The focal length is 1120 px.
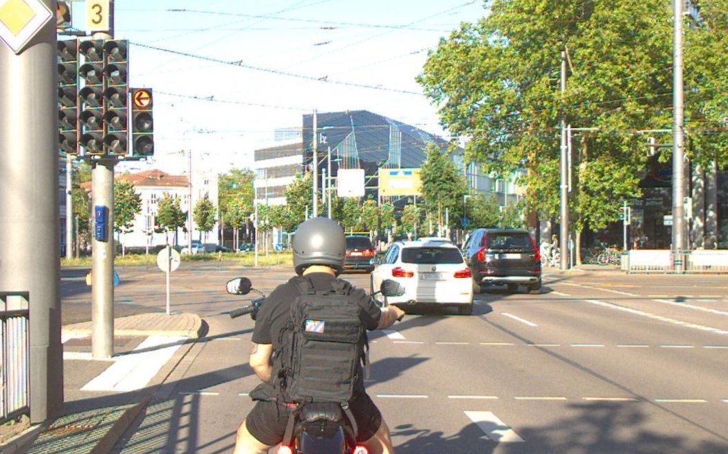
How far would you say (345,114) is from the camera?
120 feet

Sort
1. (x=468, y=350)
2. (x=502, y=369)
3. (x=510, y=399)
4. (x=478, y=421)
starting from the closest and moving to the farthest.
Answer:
(x=478, y=421)
(x=510, y=399)
(x=502, y=369)
(x=468, y=350)

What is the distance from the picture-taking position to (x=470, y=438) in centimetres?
884

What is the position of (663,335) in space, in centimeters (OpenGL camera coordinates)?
(494, -172, -1874)

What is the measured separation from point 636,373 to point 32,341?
25.7ft

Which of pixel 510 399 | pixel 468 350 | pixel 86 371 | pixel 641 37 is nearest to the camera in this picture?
pixel 510 399

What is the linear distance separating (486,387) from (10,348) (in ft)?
18.8

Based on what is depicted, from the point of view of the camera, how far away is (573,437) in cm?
905

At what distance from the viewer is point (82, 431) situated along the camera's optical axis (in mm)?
8086

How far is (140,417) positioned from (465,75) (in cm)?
5785

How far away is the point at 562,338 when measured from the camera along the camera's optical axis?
18.3 meters

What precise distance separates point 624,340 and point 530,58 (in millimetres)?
46263

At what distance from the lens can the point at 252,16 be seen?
22.0 meters

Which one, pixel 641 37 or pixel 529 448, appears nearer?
pixel 529 448

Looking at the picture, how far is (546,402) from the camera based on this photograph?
426 inches

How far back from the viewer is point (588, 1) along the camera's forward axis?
6523cm

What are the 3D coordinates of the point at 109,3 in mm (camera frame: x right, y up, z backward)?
(-3176, 2658, -13874)

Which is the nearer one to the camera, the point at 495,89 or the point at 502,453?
the point at 502,453

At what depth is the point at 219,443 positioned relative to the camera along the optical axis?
8426mm

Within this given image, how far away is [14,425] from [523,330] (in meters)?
12.7

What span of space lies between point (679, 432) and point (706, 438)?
25 cm

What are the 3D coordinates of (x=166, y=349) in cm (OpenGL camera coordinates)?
(-266, -158, -1500)

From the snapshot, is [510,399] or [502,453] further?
[510,399]
